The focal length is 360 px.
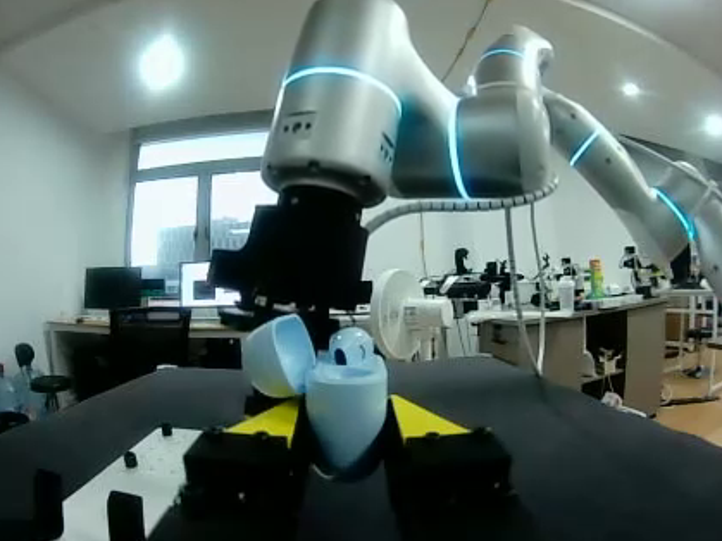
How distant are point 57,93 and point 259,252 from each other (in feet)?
9.719

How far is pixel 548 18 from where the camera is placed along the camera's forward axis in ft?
5.076

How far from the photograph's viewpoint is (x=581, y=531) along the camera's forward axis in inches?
5.33

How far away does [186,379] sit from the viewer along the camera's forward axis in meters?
0.578

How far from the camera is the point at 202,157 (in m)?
2.947

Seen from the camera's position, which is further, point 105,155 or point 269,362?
point 105,155

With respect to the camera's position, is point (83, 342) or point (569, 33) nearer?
point (569, 33)

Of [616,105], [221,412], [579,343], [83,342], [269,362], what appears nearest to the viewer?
[269,362]

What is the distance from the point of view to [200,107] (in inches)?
100.61

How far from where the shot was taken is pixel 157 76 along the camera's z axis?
198.6cm

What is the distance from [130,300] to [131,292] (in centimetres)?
6.4

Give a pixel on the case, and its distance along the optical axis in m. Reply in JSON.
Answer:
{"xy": [347, 426], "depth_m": 0.090}

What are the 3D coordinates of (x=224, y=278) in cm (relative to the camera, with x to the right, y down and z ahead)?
(-9.8, 0.6, 24.9)

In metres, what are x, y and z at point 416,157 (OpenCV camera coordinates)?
(0.044, -0.090, 0.278)

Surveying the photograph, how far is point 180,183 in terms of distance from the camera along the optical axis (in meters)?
2.935

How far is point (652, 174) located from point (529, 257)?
5.853 ft

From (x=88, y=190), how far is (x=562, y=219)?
13.643ft

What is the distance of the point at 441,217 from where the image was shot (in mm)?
2861
